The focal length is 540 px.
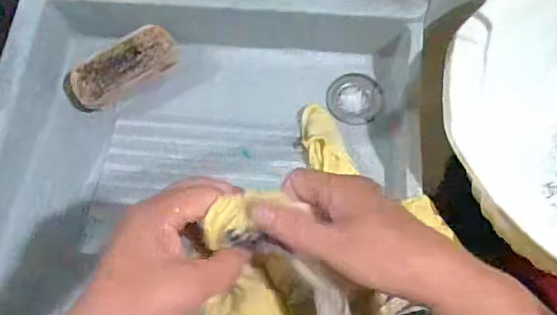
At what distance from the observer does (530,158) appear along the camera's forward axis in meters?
0.60

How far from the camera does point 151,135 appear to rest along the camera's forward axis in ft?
1.96

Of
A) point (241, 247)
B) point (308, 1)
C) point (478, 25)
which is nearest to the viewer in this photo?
point (241, 247)

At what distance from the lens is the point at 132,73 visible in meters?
0.59

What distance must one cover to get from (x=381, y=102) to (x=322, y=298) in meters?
0.31

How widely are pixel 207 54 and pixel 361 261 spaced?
387mm

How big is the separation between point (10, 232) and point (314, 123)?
0.33 meters

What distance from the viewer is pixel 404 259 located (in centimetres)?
29.3

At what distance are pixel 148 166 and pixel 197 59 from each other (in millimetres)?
135

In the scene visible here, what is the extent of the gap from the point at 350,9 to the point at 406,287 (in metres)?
0.37

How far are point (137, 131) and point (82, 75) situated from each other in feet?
0.28

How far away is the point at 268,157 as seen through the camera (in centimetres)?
57.8

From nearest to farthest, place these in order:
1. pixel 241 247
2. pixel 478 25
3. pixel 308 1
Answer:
pixel 241 247, pixel 478 25, pixel 308 1

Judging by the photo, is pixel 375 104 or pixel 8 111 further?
pixel 375 104

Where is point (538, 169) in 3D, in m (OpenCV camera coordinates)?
(0.286, 0.013, 0.594)

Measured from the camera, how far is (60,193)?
1.843 ft

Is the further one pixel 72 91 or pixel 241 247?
pixel 72 91

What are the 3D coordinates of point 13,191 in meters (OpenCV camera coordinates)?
(-0.265, 0.034, 0.535)

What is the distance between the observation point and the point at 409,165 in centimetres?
54.0

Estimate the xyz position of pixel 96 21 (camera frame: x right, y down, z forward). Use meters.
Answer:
(-0.213, -0.159, 0.624)

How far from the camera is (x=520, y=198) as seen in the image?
1.944ft

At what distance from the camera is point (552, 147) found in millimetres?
595
